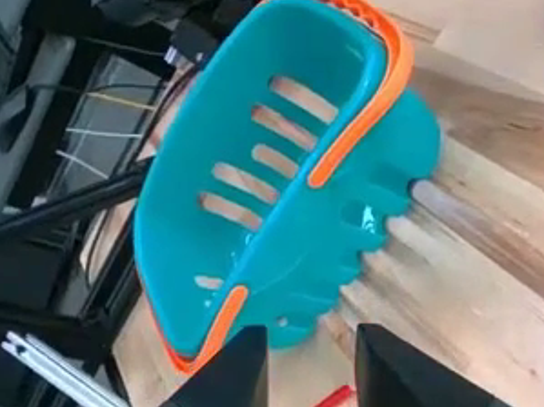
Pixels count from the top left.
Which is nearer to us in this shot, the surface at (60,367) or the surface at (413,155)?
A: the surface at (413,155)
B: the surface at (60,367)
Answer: A
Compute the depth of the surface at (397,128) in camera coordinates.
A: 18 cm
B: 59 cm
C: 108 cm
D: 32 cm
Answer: D
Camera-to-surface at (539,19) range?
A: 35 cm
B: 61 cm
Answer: A
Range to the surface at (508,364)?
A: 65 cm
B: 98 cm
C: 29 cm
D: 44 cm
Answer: C
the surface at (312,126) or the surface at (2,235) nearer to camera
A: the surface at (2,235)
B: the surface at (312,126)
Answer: B
